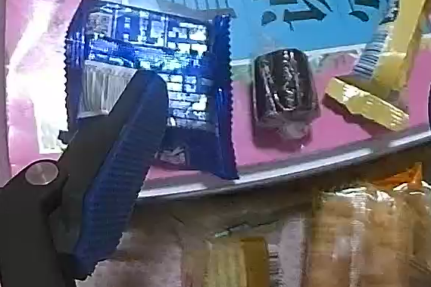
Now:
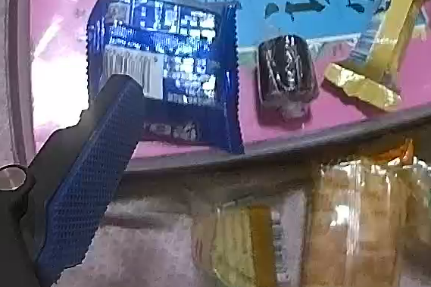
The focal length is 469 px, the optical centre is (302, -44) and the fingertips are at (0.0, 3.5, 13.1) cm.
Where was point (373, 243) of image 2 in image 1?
[379, 276]
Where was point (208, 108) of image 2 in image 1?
[199, 131]
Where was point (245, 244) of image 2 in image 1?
[240, 280]
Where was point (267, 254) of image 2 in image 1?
out of view
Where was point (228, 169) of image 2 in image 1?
[221, 195]
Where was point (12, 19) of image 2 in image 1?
out of view
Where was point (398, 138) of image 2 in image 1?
[405, 160]
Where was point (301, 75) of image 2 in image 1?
[301, 94]
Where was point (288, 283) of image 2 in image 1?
out of view
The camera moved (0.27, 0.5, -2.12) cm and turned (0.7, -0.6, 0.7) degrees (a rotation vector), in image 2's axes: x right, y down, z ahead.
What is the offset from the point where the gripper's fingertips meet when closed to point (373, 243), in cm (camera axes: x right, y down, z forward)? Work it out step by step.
Match in image 1: (379, 276)
Lens distortion: too large to triangulate
Estimated depth: about 16.5 cm
Right of the camera: about 2.9 cm
Down from the camera: about 11.8 cm
Offset = (right, down, depth) - fingertips = (2.9, 11.8, 16.5) - (0.0, 3.5, 13.1) = (2.9, 8.3, 3.4) cm
Would the fingertips close on that exact spot? no
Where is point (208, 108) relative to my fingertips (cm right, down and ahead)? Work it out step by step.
Match in image 1: (199, 131)
Lens distortion: too large to triangulate
Estimated depth: about 18.6 cm
Right of the camera: about -3.9 cm
Down from the camera: about 6.3 cm
Offset = (right, down, depth) - fingertips = (-3.9, 6.3, 18.6) - (0.0, 3.5, 13.1) = (-3.9, 2.8, 5.5) cm
Would the fingertips close on that exact spot? no
